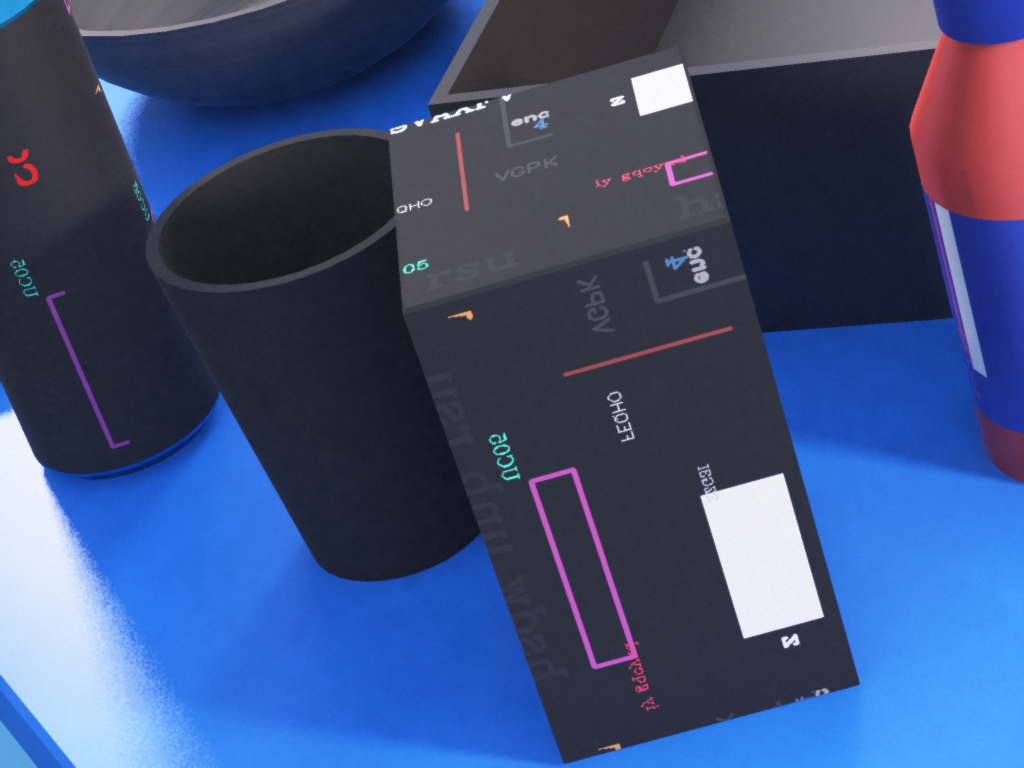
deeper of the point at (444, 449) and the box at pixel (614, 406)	The point at (444, 449)
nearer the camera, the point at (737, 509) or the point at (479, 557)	The point at (737, 509)
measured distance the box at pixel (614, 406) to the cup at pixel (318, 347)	99 millimeters
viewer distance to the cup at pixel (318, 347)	649 millimeters
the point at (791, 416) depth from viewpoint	704 millimeters
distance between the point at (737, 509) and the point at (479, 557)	117 millimeters
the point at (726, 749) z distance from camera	611 millimeters
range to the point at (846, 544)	657 millimeters
